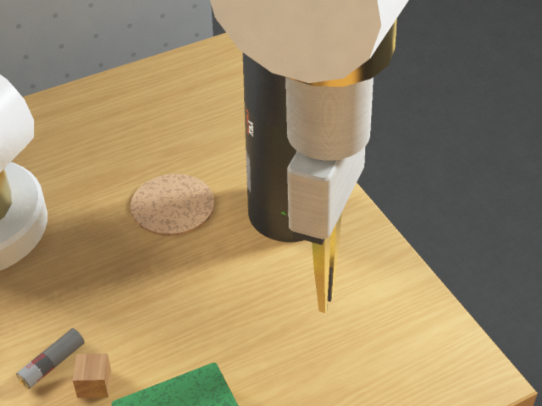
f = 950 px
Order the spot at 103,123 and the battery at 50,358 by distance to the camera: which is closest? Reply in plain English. Out of the spot at 103,123 and the battery at 50,358, closest to the camera is the battery at 50,358.
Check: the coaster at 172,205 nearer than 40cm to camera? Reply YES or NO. NO
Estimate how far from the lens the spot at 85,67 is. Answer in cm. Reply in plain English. The distance between the camera and the spot at 85,67 comes out to 124cm.
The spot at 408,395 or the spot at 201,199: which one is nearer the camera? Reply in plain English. Of the spot at 408,395 and the spot at 201,199, the camera is closer to the spot at 408,395.
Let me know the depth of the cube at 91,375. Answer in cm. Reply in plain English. The cube at 91,375 is at a depth of 82cm.
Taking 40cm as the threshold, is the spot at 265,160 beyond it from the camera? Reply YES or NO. YES
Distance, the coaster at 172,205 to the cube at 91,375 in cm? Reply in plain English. The distance separating the coaster at 172,205 and the cube at 91,375 is roughly 24cm.
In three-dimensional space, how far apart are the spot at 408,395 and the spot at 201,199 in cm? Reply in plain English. The segment joining the spot at 408,395 and the spot at 201,199 has a length of 31cm.
